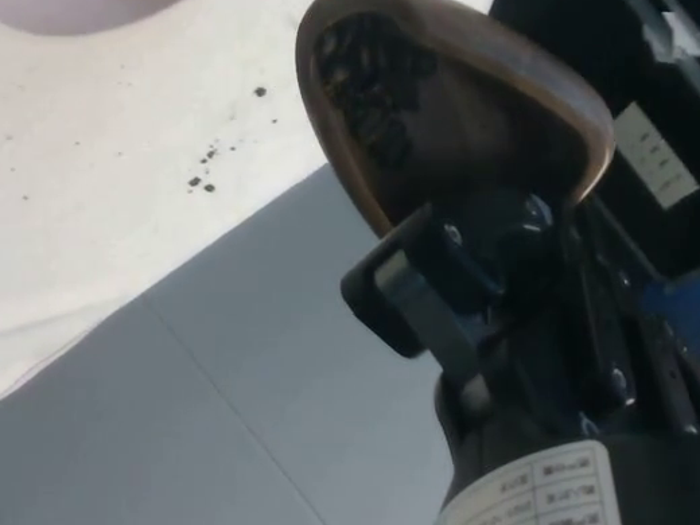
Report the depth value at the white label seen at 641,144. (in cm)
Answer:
That's 240.7 cm.
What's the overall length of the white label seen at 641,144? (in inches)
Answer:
12.4 in end to end.
